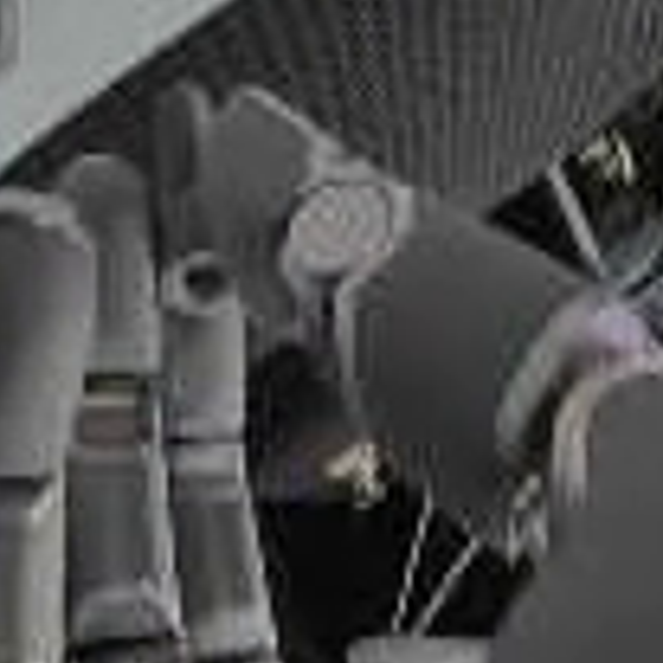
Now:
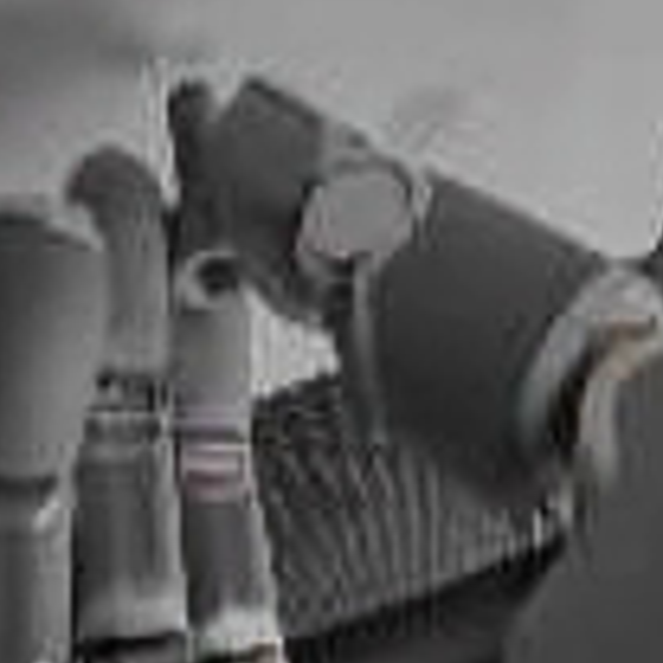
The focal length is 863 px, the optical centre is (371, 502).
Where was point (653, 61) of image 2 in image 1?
out of view
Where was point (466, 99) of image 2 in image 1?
out of view
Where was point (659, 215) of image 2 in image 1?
out of view
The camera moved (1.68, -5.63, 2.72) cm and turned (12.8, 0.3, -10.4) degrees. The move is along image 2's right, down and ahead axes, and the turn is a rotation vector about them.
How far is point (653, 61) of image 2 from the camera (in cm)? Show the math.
Match in image 1: out of view, so can't triangulate
Estimated depth: about 17.4 cm
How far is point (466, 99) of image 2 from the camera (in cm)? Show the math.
Match in image 1: out of view, so can't triangulate
Estimated depth: about 16.4 cm
